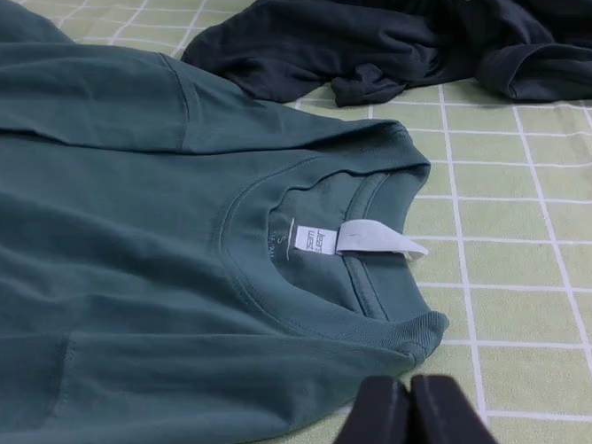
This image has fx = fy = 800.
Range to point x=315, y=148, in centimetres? 48.0 centimetres
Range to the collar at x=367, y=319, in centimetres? 34.5 centimetres
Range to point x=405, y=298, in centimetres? 36.0 centimetres
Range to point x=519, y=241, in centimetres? 39.9 centimetres
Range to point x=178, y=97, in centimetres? 50.7 centimetres
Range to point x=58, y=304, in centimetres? 36.2 centimetres
